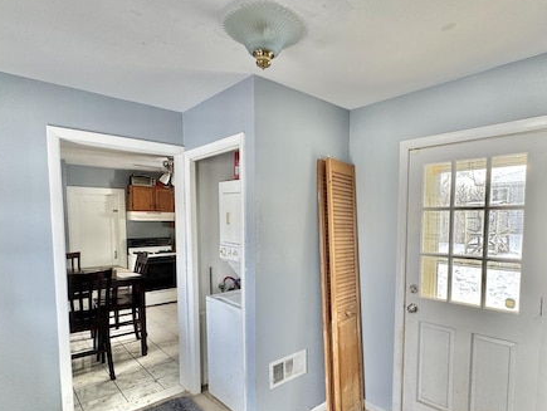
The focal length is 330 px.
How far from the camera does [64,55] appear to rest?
6.38 feet

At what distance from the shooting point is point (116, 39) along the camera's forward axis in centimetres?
176

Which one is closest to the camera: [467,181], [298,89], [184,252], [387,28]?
[387,28]

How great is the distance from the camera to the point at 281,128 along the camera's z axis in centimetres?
222

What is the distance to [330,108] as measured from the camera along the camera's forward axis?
252 centimetres

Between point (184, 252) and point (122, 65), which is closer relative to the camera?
point (122, 65)

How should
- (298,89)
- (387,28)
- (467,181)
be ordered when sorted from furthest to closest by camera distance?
1. (298,89)
2. (467,181)
3. (387,28)

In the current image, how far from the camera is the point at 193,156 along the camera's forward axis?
2726 mm

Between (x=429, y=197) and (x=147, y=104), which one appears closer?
(x=429, y=197)

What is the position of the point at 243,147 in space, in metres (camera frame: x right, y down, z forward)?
(-0.17, -0.35, 2.16)

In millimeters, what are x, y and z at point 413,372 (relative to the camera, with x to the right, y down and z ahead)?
(990, 1181, 2120)

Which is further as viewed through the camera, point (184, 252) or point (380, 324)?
point (184, 252)

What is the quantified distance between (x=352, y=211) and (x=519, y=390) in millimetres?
1527

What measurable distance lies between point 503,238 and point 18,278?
2.91m

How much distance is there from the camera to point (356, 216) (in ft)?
8.30

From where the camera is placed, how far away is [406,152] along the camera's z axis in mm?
2235

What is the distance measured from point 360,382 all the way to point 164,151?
7.87 feet

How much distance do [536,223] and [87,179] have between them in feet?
18.9

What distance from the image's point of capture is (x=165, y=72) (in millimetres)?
2108

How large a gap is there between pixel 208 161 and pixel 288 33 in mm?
1709

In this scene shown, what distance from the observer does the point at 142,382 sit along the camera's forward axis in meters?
2.97

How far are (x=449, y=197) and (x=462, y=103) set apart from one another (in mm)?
568

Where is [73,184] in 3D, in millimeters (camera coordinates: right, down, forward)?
(-2954, -273, 5370)
